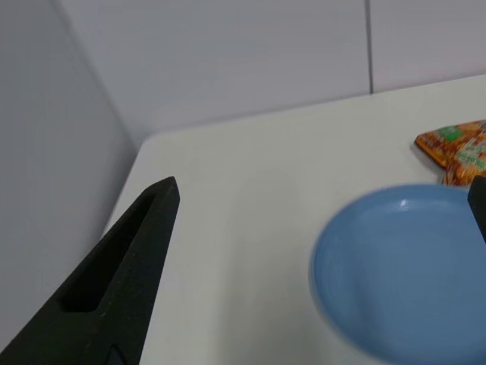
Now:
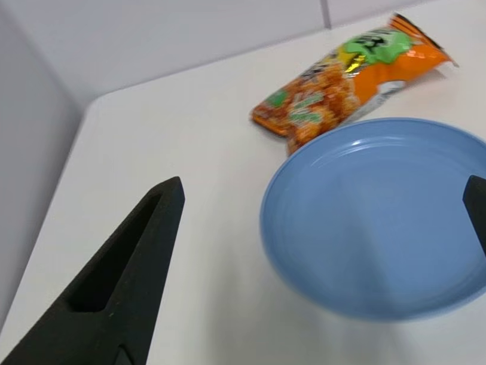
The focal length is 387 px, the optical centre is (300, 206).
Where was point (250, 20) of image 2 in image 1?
[300, 81]
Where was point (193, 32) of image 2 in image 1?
[246, 87]
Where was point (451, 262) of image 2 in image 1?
[475, 351]
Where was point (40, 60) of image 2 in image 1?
[107, 101]
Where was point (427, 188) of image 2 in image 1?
[457, 272]
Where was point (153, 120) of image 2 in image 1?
[202, 167]
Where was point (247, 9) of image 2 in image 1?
[299, 72]
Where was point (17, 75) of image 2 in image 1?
[87, 116]
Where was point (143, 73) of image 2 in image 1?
[196, 119]
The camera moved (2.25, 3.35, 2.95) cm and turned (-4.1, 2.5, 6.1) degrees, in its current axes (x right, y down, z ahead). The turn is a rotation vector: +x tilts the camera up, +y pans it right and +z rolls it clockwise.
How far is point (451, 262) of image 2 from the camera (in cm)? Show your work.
Match in image 1: (475, 351)
Lens distortion: small
With the camera's turn undone = (475, 351) rotated by (4.1, -2.5, -6.1) degrees = (464, 300)
Shift in y = 300 - 262 = 38 px
Pixels from centre = 300 - 206 = 94 px
Depth = (focal length * move down - pixels from centre * move ahead) / shift = (387 * 3.35 - 94 * 2.95) / 38 = (1296.45 - 277.3) / 38 = 1019.15 / 38 = 26.8 cm
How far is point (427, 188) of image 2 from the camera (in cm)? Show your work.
Match in image 1: (457, 272)
Lens distortion: small
With the camera's turn undone = (457, 272) rotated by (4.1, -2.5, -6.1) degrees = (441, 227)
Shift in y = 227 - 188 = 39 px
Pixels from centre = 227 - 206 = 21 px
Depth = (focal length * move down - pixels from centre * move ahead) / shift = (387 * 3.35 - 21 * 2.95) / 39 = (1296.45 - 61.95) / 39 = 1234.5 / 39 = 31.7 cm
